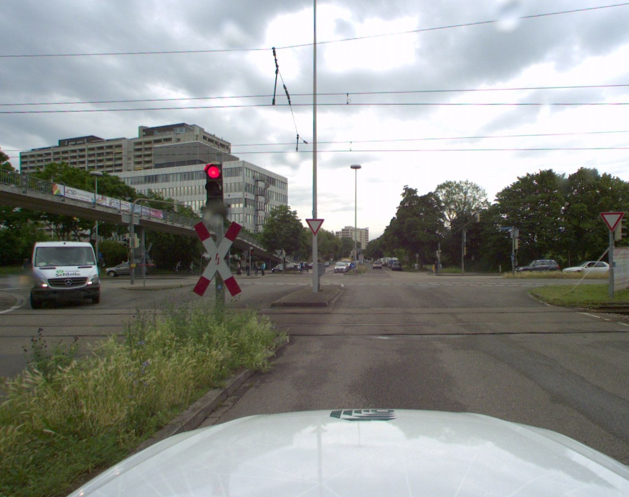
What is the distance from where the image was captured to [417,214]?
6679 centimetres

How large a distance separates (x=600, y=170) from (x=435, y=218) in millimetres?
23741

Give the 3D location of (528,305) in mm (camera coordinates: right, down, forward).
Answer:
(7384, 1927, 12726)

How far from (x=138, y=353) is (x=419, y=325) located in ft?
21.5

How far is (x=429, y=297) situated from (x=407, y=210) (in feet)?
172

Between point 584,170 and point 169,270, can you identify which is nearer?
point 584,170

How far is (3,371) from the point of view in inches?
236

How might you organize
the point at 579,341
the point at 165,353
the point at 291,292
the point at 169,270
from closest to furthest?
the point at 165,353 < the point at 579,341 < the point at 291,292 < the point at 169,270

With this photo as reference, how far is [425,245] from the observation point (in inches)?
2495

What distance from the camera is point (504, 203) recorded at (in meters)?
52.3

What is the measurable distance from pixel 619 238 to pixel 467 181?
78.7 feet

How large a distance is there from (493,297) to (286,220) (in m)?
39.7

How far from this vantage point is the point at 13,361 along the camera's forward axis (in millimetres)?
6460

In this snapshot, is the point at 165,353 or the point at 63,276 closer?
the point at 165,353

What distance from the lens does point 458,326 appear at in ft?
29.1

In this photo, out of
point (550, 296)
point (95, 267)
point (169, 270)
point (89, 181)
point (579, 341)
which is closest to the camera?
point (579, 341)

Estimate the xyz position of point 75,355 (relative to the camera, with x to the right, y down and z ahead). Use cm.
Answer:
(-247, 112, 443)

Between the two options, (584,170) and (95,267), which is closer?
(95,267)

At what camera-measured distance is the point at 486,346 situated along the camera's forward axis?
6583 mm

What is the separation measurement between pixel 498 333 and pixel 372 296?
833 centimetres

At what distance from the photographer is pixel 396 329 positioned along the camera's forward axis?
8.70m

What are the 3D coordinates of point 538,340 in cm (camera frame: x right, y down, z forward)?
(424, 171, 697)

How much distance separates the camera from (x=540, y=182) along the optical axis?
51.6 metres
